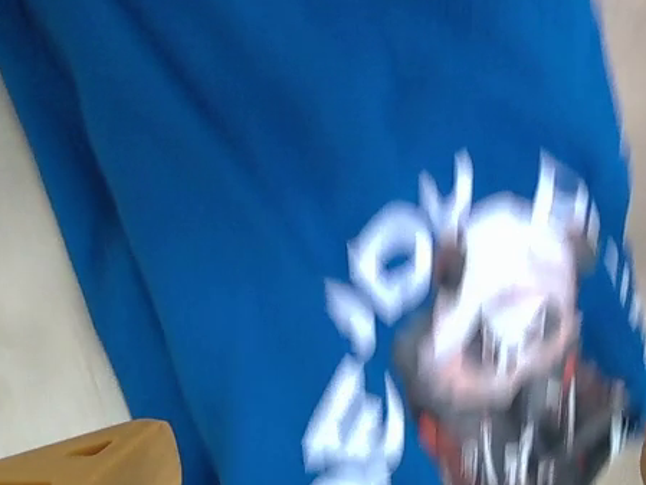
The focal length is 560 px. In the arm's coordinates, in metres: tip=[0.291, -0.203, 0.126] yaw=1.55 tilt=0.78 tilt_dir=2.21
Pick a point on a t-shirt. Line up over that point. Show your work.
T-shirt: at (317, 118)
Going straight down, the gripper lands at: (232, 356)
Offset right in the image ≈ 0.023 m
Offset up in the image ≈ 0.067 m
Image right, in the arm's axes = (cos(yaw), sin(yaw)) = (cos(1.55), sin(1.55)) = (0.021, 1.000)
Image up, in the arm's axes = (-sin(yaw), cos(yaw)) = (-1.000, 0.021)
Move = offset right · image right + offset up · image up = 0.023 · (0.021, 1.000) + 0.067 · (-1.000, 0.021) = (-0.067, 0.024) m
New position = tip + move = (0.291, -0.203) + (-0.067, 0.024) = (0.224, -0.179) m
Distance to move = √((-0.067)² + 0.024²) = 0.071 m
Lined up before the move (within 0.02 m)? 0.071 ≥ 0.02, so no
